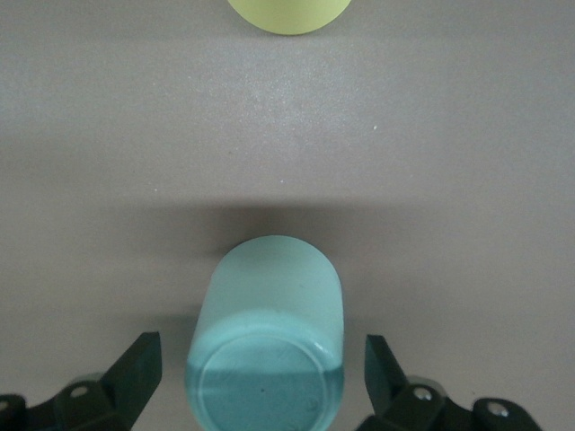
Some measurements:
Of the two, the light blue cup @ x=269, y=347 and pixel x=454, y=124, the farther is pixel x=454, y=124.
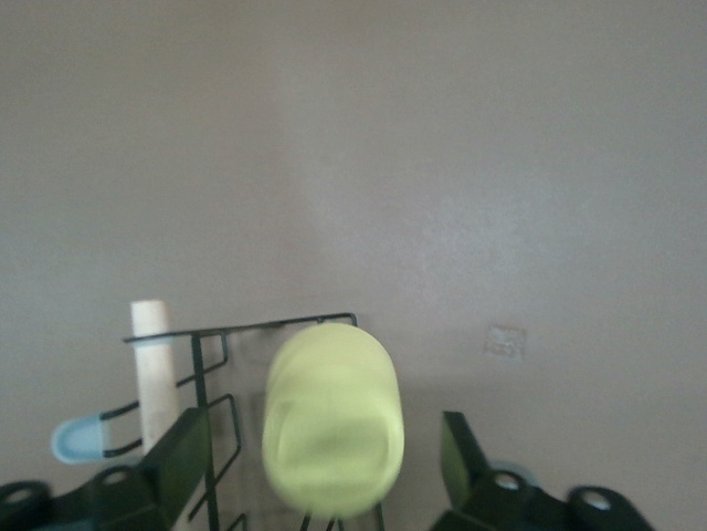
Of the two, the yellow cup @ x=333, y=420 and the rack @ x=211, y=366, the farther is the rack.
